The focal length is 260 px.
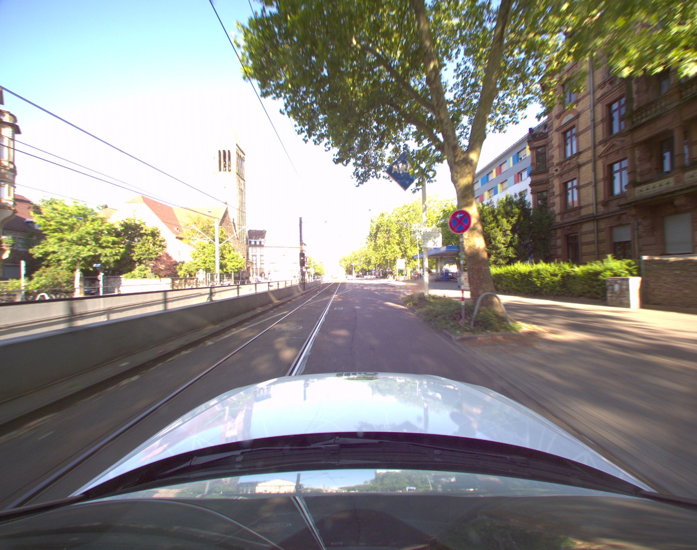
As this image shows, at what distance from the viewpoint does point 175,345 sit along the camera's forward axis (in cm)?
554

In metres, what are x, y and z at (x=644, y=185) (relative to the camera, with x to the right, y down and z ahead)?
(13.94, -4.15, 12.47)

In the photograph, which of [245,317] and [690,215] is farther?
[690,215]

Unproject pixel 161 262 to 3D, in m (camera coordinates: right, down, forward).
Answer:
(-31.51, -1.81, 42.74)

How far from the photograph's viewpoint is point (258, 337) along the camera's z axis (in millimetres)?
6835

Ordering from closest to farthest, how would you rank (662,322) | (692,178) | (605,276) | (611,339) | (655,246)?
(611,339), (662,322), (605,276), (692,178), (655,246)

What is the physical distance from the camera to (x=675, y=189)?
11148mm

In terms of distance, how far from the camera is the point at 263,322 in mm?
8989

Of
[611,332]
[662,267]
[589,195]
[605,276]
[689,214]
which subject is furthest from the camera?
[589,195]

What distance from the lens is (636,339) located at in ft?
16.7

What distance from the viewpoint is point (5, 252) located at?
77.3ft

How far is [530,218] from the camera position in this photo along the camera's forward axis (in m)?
17.5

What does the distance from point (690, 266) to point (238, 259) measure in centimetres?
5361

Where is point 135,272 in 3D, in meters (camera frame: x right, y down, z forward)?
(-30.78, -0.17, 36.89)

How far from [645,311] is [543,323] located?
4.12m

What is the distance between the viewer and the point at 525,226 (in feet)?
53.1

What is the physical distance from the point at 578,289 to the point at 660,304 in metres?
2.68

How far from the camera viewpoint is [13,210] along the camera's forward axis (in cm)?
2397

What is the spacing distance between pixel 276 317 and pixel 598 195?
19998mm

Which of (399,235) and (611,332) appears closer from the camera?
(611,332)

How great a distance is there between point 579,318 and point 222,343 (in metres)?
9.62

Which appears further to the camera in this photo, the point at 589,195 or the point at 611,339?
the point at 589,195

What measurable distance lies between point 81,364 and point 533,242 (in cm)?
1959
